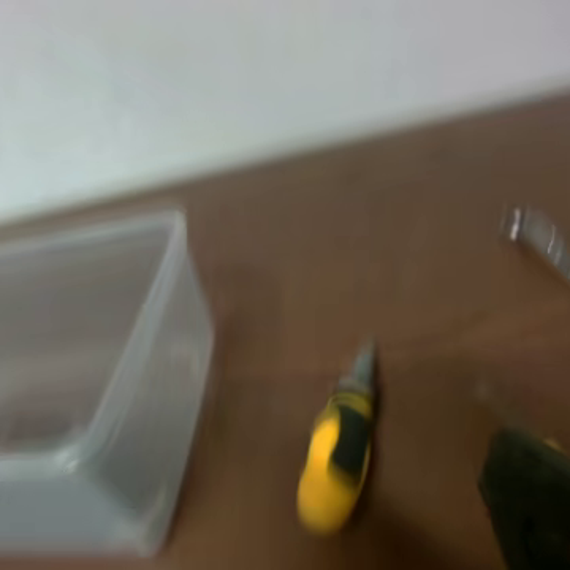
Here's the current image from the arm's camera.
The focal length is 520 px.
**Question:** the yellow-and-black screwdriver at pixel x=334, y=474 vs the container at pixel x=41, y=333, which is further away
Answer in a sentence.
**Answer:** It would be the container.

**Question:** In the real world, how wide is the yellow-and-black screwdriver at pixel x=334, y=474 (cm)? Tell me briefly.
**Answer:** About 3 cm.

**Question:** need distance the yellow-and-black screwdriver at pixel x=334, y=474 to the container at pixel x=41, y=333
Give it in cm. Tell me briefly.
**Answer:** ~28 cm

